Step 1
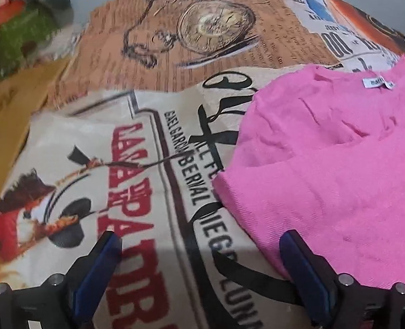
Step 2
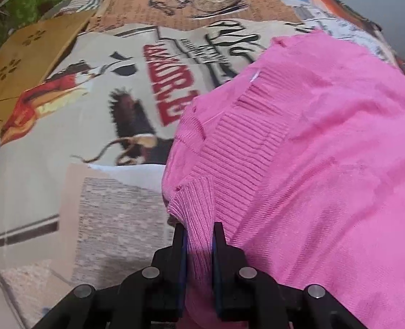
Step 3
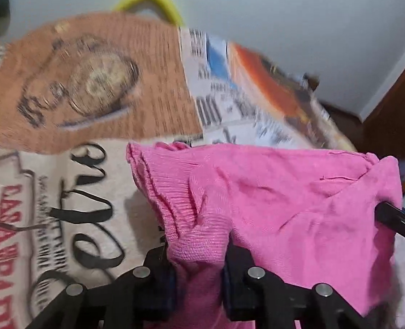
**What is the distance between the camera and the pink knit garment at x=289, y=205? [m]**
0.136 meters

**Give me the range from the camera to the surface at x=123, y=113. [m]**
0.307 meters

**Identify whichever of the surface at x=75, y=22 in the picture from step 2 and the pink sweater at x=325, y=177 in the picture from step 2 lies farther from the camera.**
The surface at x=75, y=22 in the picture from step 2

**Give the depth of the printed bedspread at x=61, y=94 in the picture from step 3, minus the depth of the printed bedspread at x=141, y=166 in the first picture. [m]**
0.120 meters

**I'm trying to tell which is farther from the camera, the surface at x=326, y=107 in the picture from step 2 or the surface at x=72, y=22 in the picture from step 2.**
The surface at x=72, y=22 in the picture from step 2

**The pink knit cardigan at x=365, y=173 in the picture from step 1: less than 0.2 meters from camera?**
Yes

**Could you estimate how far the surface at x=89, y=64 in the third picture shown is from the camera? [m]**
0.333 meters

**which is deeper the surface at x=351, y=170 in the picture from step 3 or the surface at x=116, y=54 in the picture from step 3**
The surface at x=116, y=54 in the picture from step 3

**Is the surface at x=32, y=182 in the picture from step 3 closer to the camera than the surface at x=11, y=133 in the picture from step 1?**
Yes

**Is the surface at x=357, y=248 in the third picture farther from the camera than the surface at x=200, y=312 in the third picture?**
Yes

